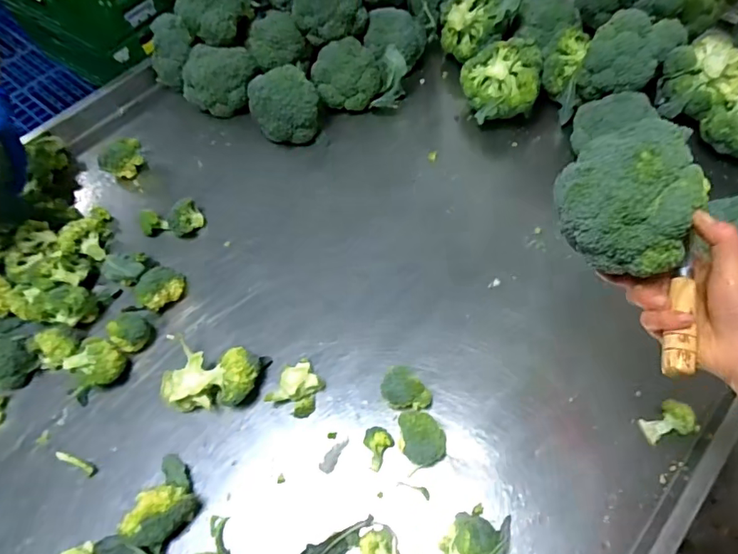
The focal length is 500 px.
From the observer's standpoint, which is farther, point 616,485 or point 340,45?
point 340,45

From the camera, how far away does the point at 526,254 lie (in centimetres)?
69.0

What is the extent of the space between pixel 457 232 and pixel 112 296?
495 mm

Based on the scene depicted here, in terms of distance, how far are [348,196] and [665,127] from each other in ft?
1.585

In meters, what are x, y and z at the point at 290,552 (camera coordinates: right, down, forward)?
(-0.083, 0.299, 0.555)

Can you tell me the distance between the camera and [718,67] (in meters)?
0.693

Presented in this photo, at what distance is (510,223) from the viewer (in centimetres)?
72.4

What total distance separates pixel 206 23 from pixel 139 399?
568 mm

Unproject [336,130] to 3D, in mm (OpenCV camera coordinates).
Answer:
(-53, -249, 861)

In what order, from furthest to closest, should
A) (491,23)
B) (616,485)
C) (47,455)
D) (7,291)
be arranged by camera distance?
(491,23)
(7,291)
(47,455)
(616,485)

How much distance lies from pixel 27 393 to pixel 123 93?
52.8 cm

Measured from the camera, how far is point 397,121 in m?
0.862

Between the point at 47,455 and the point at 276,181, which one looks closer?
the point at 47,455

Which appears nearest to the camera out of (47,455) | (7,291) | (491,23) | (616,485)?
(616,485)

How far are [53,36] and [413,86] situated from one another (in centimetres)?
143.0

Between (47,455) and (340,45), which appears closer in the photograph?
(47,455)

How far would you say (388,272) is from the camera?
2.352 feet

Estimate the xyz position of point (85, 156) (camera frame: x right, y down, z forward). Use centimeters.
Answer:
(-46.2, -19.8, 87.3)

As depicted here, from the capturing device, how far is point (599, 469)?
1.799ft

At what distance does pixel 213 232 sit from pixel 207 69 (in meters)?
0.260

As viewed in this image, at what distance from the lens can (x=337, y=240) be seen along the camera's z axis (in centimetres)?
74.7

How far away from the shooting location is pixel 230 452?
0.623 meters

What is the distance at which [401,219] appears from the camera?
757 mm
